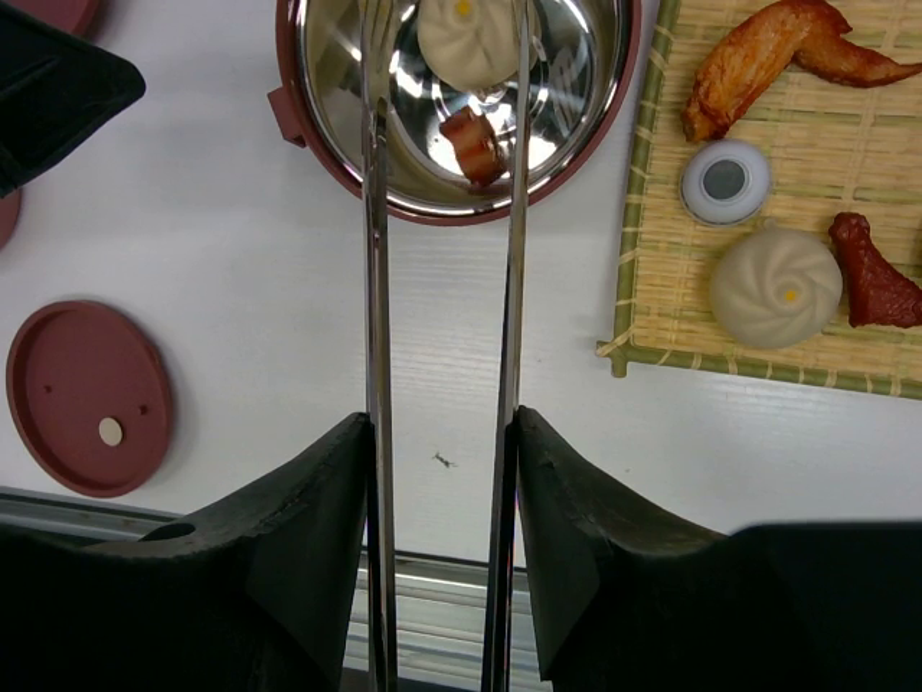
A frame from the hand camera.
How far is the red lid near (10, 222) from my fingertips? Tell me briefly.
Answer: approx 16.2in
How far is the dark-red round lid near (88, 385) from my fingertips? Tell me briefly.
Answer: approx 14.8in
